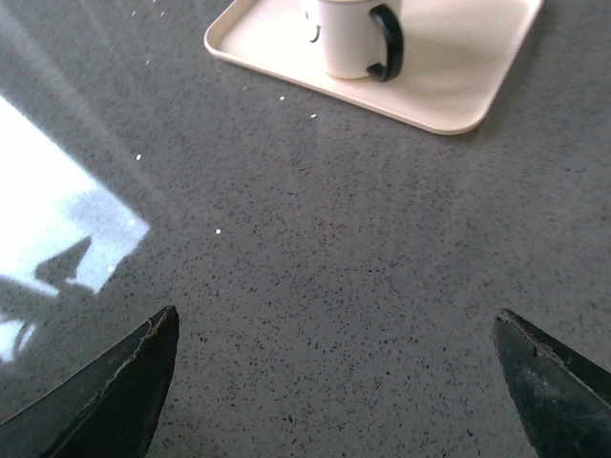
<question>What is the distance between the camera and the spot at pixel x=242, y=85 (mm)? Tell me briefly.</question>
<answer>Depth: 379 millimeters.</answer>
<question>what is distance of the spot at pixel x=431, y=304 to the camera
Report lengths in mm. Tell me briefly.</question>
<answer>About 270 millimeters from the camera.</answer>
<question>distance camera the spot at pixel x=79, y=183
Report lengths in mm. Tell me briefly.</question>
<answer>The camera is 341 millimeters from the spot at pixel x=79, y=183.</answer>
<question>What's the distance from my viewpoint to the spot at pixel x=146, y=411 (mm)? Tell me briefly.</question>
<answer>It's about 83 millimeters away.</answer>
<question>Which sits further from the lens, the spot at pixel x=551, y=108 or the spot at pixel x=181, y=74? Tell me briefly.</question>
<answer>I think the spot at pixel x=181, y=74.</answer>
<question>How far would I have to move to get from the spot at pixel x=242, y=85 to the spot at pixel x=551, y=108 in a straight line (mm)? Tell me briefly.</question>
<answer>Best guess: 287 millimeters.</answer>
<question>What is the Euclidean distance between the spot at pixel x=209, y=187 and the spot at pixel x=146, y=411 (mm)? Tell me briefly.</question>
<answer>Around 264 millimeters.</answer>
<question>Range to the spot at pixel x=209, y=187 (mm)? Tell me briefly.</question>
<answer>I'd say 329 millimeters.</answer>
